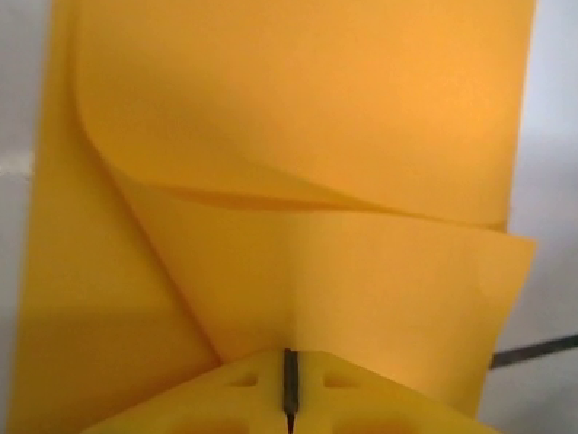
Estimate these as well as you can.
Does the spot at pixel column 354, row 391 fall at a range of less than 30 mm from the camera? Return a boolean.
false
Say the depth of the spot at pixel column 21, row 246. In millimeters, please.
71 mm
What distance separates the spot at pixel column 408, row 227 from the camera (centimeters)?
10.9 cm
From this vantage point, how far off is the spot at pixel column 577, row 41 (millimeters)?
133 mm
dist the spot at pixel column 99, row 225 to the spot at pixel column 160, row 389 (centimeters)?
2.7 cm
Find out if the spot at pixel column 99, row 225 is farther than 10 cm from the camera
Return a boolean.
false
